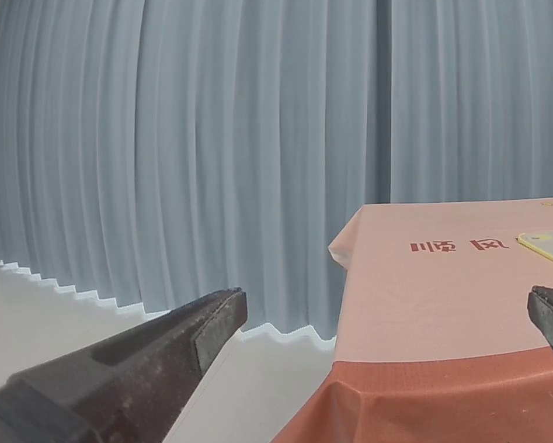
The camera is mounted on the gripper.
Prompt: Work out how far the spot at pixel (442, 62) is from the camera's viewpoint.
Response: From the viewpoint of this photo, the spot at pixel (442, 62) is 0.95 metres away.

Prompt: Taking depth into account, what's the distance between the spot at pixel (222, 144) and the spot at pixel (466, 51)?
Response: The distance of the spot at pixel (222, 144) from the spot at pixel (466, 51) is about 1.13 metres.

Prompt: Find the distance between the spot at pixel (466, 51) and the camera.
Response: From where the picture was taken, the spot at pixel (466, 51) is about 0.94 metres away.

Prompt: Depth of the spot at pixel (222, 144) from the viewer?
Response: The spot at pixel (222, 144) has a depth from the camera of 1.35 metres.

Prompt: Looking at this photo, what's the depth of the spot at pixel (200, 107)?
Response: The range from the camera to the spot at pixel (200, 107) is 1.34 metres.

